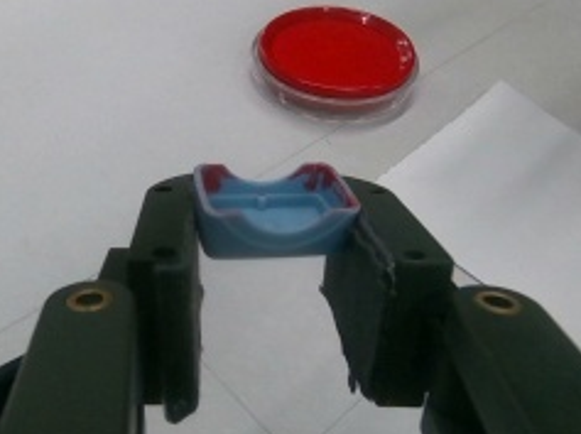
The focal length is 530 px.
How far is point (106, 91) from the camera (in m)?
0.253
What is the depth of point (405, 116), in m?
0.249
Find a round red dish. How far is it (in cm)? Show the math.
Location: (334, 52)
Opposite edges: (258, 53), (415, 53)
Size in the image = 415 - 258 = 157 px
Actual size ≈ 7.6 cm
Depth = focal length · actual size / size in the image = 530 · 7.6 / 157 = 25.7 cm
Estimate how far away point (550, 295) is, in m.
0.188
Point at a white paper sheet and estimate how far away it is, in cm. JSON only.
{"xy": [565, 229], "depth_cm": 20.8}
